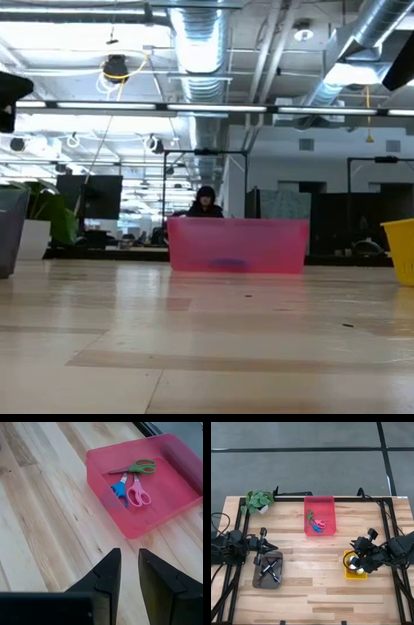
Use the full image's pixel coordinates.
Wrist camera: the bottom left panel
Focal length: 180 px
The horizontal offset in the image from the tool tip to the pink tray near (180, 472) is 16cm to the right.
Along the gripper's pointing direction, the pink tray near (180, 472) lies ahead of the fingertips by 40cm.
